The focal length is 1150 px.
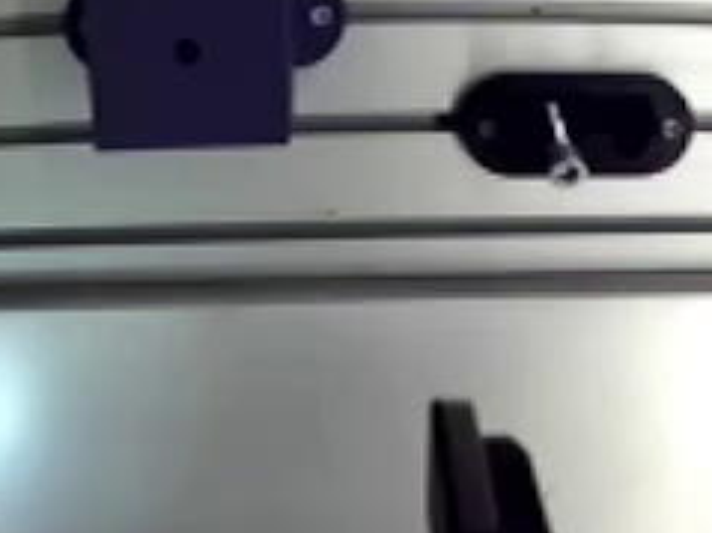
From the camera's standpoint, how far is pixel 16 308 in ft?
1.704

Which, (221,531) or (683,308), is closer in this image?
(683,308)

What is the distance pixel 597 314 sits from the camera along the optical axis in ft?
1.738

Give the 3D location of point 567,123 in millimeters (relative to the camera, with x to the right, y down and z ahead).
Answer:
(90, -61, 480)

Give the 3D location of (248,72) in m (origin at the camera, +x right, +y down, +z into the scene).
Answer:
(-0.039, -0.071, 0.416)

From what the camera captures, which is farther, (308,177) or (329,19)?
(308,177)

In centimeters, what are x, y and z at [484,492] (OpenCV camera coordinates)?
(1.6, 2.8, 13.8)

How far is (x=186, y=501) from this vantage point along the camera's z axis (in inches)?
22.35

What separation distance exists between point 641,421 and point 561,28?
20.1 centimetres

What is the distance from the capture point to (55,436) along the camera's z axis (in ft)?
1.799

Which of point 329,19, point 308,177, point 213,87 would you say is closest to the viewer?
point 213,87

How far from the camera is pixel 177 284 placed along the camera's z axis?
0.528m

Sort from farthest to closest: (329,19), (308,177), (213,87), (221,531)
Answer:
(221,531) → (308,177) → (329,19) → (213,87)

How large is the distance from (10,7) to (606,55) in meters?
0.260

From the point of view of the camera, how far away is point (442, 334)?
21.04 inches

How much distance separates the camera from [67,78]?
485mm

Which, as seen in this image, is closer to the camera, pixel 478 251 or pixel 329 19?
pixel 329 19

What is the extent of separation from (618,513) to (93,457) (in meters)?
0.273

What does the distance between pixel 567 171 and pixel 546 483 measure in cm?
18.3

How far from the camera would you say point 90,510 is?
0.568 m

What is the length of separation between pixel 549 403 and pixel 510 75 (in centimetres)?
16.4

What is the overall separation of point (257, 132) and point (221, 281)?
0.121 metres

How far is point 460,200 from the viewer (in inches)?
20.28
